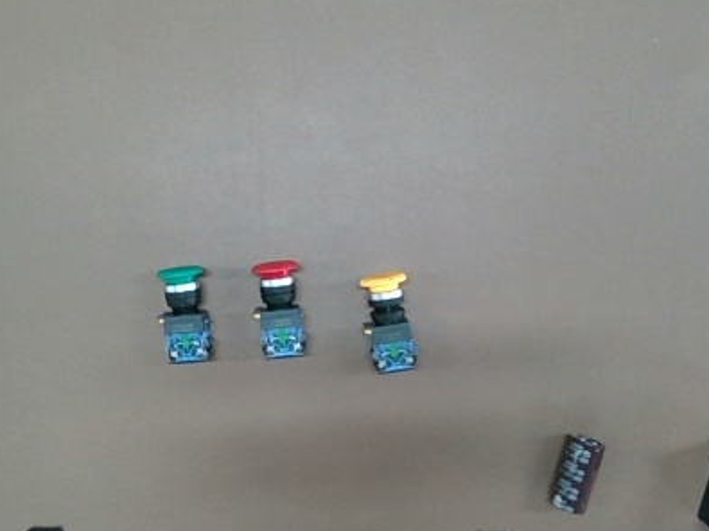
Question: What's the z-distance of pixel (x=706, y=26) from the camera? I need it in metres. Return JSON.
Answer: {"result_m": 0.590}

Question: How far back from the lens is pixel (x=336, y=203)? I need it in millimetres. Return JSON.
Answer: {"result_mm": 589}

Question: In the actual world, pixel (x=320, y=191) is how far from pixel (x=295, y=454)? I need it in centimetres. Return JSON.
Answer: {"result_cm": 22.9}

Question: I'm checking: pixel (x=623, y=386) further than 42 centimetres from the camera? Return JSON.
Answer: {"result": true}

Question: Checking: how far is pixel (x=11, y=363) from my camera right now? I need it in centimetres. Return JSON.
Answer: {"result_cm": 58.7}

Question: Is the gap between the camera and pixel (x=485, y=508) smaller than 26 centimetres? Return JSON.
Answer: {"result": false}

